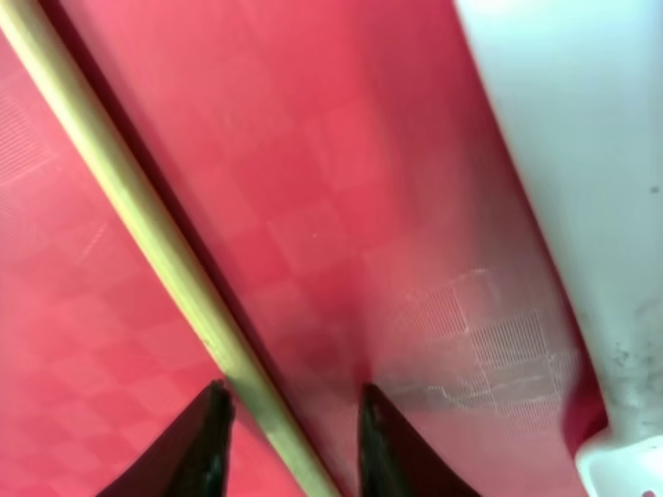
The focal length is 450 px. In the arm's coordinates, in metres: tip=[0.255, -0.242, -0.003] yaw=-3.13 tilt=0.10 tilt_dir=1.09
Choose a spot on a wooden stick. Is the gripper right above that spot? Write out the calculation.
Wooden stick: at (151, 236)
Going straight down, the gripper lands at: (291, 401)
Gap right in the picture ≈ -0.025 m
Gap up in the picture ≈ 0.040 m
Picture right, in the arm's axes = (cos(yaw), sin(yaw)) = (cos(-3.13), sin(-3.13)) = (-1.000, -0.012)
Picture up, in the arm's axes = (-sin(yaw), cos(yaw)) = (0.012, -1.000)
Move = gap right × picture right + gap up × picture up = -0.025 × (-1.000, -0.012) + 0.040 × (0.012, -1.000) = (0.025, -0.040) m
Goal = tip + move = (0.255, -0.242) + (0.025, -0.040) = (0.280, -0.282) m
Length of the move = √(0.025² + (-0.040)²) = 0.047 m
Lined up (within 0.02 m)? 0.047 ≥ 0.02, so no
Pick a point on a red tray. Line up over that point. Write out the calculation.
Red tray: at (377, 180)
Going straight down, the gripper lands at: (291, 401)
Gap right in the picture ≈ 0.014 m
Gap up in the picture ≈ 0.051 m
Picture right, in the arm's axes = (cos(yaw), sin(yaw)) = (cos(-3.13), sin(-3.13)) = (-1.000, -0.012)
Picture up, in the arm's axes = (-sin(yaw), cos(yaw)) = (0.012, -1.000)
Move = gap right × picture right + gap up × picture up = 0.014 × (-1.000, -0.012) + 0.051 × (0.012, -1.000) = (-0.013, -0.051) m
Goal = tip + move = (0.255, -0.242) + (-0.013, -0.051) = (0.242, -0.293) m
Length of the move = √((-0.013)² + (-0.051)²) = 0.053 m
Lined up before the move (within 0.02 m)? 0.053 ≥ 0.02, so no
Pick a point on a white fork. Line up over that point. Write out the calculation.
White fork: at (605, 180)
Going straight down, the gripper lands at: (291, 401)
Gap right in the picture ≈ 0.045 m
Gap up in the picture ≈ 0.054 m
Picture right, in the arm's axes = (cos(yaw), sin(yaw)) = (cos(-3.13), sin(-3.13)) = (-1.000, -0.012)
Picture up, in the arm's axes = (-sin(yaw), cos(yaw)) = (0.012, -1.000)
Move = gap right × picture right + gap up × picture up = 0.045 × (-1.000, -0.012) + 0.054 × (0.012, -1.000) = (-0.044, -0.055) m
Goal = tip + move = (0.255, -0.242) + (-0.044, -0.055) = (0.211, -0.297) m
Length of the move = √((-0.044)² + (-0.055)²) = 0.070 m
Lined up before the move (within 0.02 m)? 0.070 ≥ 0.02, so no
